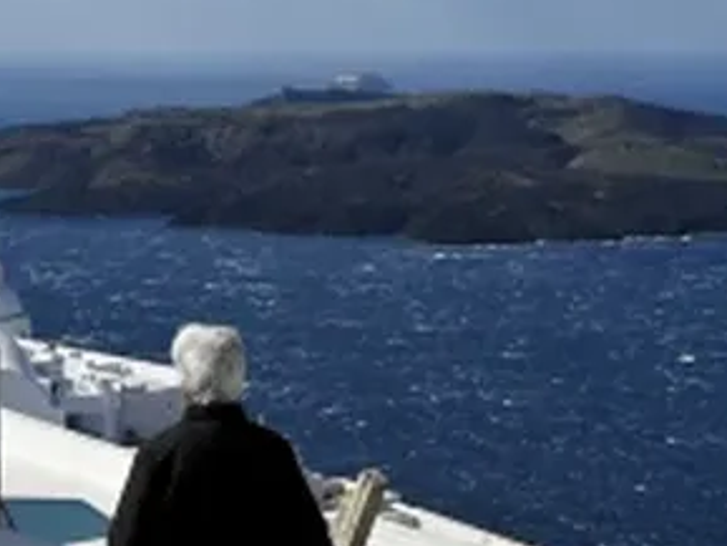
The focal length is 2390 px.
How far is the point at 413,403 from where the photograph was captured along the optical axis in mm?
70093

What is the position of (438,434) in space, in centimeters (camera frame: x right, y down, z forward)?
(201, 434, 6479)

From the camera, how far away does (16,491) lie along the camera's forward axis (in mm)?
15984

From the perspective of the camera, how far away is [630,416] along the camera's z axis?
68.3 metres

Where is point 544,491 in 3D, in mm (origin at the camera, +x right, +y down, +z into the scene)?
(4212, 5136, 56642)

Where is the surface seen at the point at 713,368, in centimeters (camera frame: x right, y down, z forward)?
(1117, 310, 7860)

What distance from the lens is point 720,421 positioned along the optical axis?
67579 mm

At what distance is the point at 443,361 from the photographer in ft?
263

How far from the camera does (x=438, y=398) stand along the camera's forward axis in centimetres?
7119

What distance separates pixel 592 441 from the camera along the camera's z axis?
64.1 metres

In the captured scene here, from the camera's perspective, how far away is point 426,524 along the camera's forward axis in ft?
110

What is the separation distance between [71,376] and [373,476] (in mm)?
35875

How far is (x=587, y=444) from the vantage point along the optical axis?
63.6 meters
